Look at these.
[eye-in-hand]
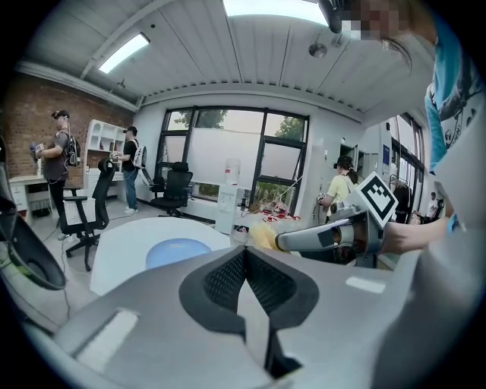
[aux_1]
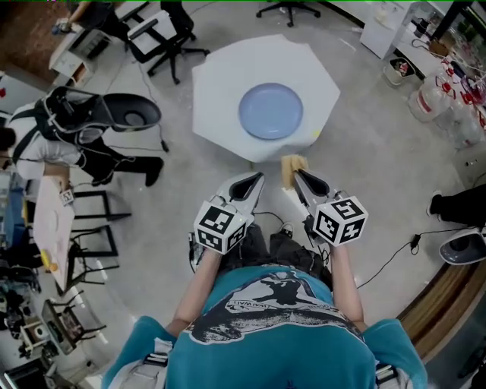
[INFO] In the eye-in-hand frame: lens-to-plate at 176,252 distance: 0.38 m.
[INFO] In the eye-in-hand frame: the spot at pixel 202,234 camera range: 0.59 m.
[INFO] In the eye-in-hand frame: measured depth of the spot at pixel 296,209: 2.18 m.
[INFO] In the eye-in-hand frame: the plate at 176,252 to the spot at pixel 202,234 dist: 0.21 m.
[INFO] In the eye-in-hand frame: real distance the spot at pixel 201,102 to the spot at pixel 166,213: 2.51 m.
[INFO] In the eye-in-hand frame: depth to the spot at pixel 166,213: 2.11 m.
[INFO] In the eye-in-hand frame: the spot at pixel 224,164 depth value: 2.33 m.
